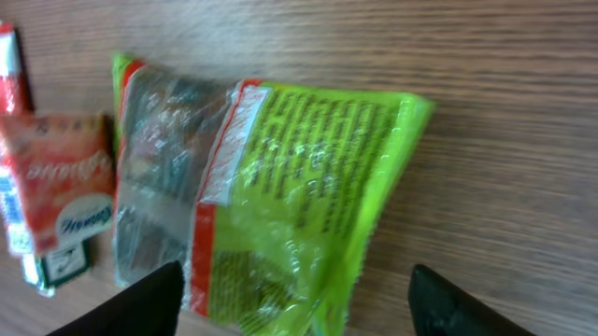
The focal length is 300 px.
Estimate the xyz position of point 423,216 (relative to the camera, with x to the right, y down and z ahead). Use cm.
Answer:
(5.4, 2.1, 12.8)

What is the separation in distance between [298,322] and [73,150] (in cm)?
15.1

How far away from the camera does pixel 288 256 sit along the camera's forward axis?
0.12 m

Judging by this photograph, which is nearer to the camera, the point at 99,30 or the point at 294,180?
the point at 294,180

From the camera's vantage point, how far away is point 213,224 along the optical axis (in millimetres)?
119

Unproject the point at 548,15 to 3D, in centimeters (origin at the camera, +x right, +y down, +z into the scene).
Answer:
(8.4, -5.0, 10.0)

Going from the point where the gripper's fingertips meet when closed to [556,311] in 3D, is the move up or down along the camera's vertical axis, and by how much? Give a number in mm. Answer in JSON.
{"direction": "down", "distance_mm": 21}

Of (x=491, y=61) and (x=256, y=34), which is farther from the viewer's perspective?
(x=256, y=34)

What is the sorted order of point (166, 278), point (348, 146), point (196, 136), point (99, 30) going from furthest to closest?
point (99, 30) > point (196, 136) > point (348, 146) > point (166, 278)

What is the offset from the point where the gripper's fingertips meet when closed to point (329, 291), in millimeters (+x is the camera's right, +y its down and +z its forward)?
(13, 12, 20)

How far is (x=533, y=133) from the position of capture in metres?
0.11

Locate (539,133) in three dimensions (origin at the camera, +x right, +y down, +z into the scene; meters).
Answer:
(0.087, -0.012, 0.107)

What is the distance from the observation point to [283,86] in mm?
118

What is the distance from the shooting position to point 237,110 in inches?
4.71

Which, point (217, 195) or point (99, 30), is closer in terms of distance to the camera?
point (217, 195)

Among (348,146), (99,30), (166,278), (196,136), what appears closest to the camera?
(166,278)

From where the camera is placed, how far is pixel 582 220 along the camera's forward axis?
4.25 inches

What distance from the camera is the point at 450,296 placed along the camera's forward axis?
0.232 ft

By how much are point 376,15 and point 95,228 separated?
18.9cm

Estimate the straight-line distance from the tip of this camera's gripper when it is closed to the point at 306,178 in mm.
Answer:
33

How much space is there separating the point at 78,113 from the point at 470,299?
23.1 centimetres

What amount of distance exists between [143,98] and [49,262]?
14.3 cm

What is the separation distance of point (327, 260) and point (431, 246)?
50 mm

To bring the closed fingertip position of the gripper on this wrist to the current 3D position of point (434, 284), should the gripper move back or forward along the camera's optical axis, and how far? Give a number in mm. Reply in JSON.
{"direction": "back", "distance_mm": 17}

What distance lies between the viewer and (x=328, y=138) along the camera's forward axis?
0.344 ft

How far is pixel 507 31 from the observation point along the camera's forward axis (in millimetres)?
104

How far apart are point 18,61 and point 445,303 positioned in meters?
0.28
